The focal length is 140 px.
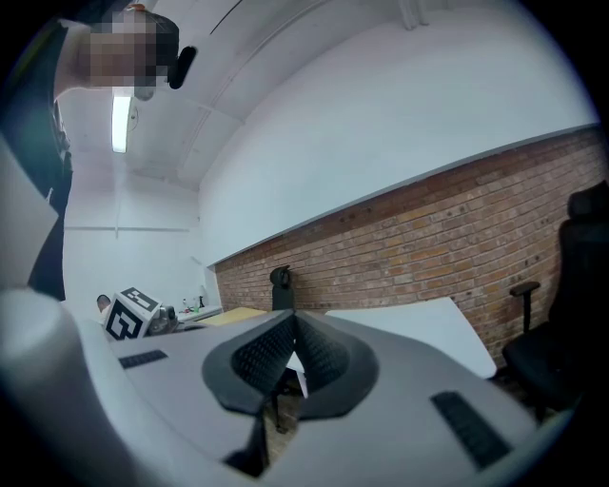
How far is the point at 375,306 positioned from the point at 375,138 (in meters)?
0.991

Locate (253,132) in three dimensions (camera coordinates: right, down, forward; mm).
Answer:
(-529, -1151, 1260)

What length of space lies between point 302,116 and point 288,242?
1.026m

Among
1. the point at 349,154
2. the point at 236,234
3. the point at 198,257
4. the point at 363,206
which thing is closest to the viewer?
the point at 349,154

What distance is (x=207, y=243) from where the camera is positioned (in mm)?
1890

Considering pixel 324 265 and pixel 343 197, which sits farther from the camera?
pixel 324 265

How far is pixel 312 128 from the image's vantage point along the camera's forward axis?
869mm

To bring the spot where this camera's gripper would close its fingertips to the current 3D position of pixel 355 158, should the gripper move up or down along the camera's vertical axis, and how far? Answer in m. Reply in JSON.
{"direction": "up", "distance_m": 0.527}

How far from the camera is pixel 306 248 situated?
3.558ft

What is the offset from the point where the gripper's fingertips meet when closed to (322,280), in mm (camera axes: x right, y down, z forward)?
(140, 226, 903)

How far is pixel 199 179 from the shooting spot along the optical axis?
2093 mm

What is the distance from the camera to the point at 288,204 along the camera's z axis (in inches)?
39.53

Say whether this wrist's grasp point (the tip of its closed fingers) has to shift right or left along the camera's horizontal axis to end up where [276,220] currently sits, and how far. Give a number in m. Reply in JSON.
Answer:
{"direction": "left", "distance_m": 0.201}

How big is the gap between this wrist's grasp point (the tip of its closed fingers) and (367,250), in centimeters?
82.8

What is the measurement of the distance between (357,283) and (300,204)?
2.115ft

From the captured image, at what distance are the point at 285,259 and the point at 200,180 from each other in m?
2.295

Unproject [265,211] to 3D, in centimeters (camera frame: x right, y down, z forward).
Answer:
(-30.9, -24.5, 114.2)

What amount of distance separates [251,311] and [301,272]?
76.1 centimetres

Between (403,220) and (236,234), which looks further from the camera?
(236,234)

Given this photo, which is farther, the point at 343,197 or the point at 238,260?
the point at 238,260

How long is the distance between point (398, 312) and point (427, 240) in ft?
1.381

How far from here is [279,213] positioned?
1.058 meters

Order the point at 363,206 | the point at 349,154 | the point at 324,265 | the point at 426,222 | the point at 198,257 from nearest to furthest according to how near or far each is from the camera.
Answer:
the point at 426,222
the point at 349,154
the point at 363,206
the point at 324,265
the point at 198,257

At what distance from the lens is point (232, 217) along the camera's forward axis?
57.15 inches

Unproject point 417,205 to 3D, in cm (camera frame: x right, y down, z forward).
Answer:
(63.2, -19.8, 66.6)

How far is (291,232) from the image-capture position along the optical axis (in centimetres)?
116.5

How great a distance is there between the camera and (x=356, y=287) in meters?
0.867
